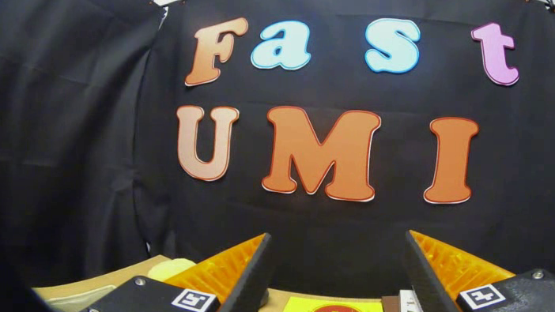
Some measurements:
Estimate, in the real 3D scene, the distance from the spot at (368, 221) to the spot at (519, 99).
(a) 27 inches (b) 118 inches (c) 56 inches
a

Compute the depth of the spot at (519, 99) in camera coordinates.
(a) 47 inches (b) 21 inches
b

How far off is the spot at (438, 182) from whoever took this picture?
(a) 13 inches (b) 18 inches (c) 26 inches
c

Is the spot at (466, 204) in excess of 20 inches from the lens?
(a) No (b) Yes
b

Is it the case that the spot at (238, 110) lies farther from the camera than the spot at (368, 221)?
(a) No (b) Yes
b

Tell me the distance from the camera to the spot at (447, 54).
(a) 26 inches (b) 41 inches
a

Looking at this photo, what's the depth of the spot at (360, 64)?
(a) 30 inches (b) 122 inches (c) 61 inches (d) 246 inches
a

